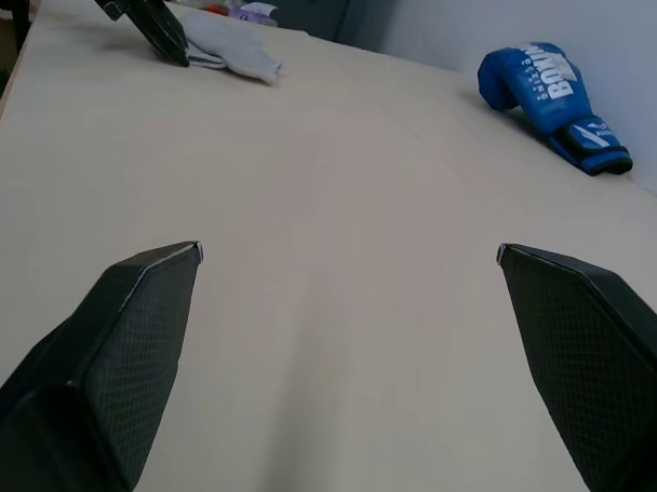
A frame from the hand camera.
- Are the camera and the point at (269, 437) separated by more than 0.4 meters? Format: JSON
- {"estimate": false}
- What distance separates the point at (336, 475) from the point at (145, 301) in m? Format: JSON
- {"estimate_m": 0.110}
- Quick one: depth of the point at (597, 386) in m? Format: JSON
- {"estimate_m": 0.067}
